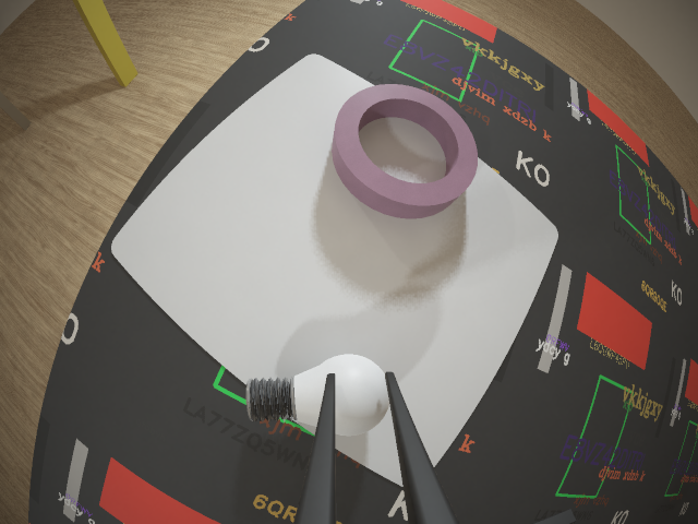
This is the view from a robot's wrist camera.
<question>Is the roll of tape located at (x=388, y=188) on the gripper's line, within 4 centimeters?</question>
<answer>no</answer>
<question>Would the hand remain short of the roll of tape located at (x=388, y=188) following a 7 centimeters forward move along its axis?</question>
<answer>yes</answer>
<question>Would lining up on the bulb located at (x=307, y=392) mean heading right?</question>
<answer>no</answer>
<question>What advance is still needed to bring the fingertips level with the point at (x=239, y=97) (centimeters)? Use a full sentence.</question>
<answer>The approach-axis offset between the TCP and the point at (x=239, y=97) is 15.4 centimeters.</answer>
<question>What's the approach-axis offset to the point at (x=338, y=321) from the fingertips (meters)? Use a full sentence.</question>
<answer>Measured along the approach axis, the fingertips are short of the point at (x=338, y=321) by 0.055 meters.</answer>
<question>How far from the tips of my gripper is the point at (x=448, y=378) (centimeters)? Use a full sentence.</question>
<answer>The gap from the gripper tips to the point at (x=448, y=378) is around 8.5 centimeters.</answer>
